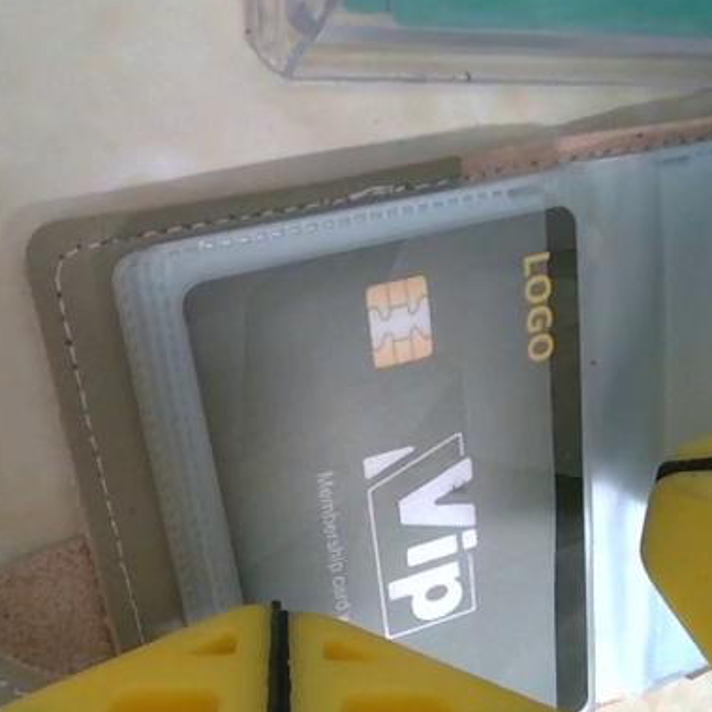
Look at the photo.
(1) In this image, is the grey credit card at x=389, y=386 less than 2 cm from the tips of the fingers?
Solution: No.
